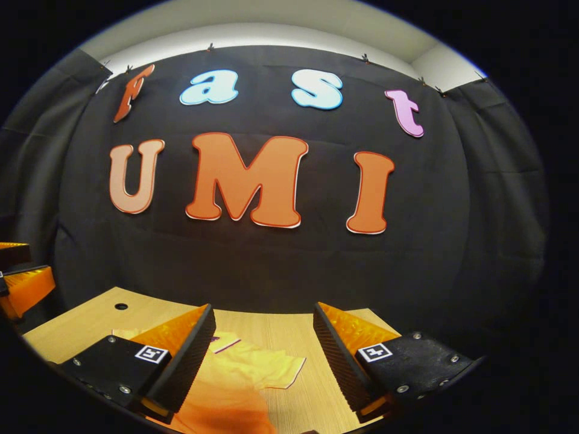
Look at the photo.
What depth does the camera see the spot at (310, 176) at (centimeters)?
Around 56.0 cm

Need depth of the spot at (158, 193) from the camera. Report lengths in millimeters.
Around 525 mm

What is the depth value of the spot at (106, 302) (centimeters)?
Around 38.8 cm

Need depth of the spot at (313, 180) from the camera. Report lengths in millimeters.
Around 562 mm

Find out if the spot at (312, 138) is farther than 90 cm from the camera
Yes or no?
No

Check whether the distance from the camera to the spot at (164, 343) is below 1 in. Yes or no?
No

